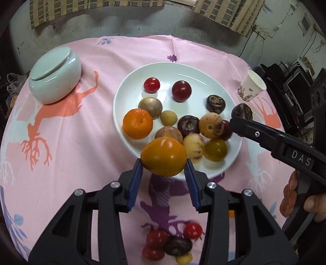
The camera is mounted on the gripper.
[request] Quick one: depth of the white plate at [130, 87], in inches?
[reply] 8.8
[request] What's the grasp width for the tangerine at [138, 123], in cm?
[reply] 4.5
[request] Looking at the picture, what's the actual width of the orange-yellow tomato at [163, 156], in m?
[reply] 0.039
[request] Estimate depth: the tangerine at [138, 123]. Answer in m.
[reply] 0.172
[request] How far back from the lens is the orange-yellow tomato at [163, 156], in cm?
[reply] 10.2
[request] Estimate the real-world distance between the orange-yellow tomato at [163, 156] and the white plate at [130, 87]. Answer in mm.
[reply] 169
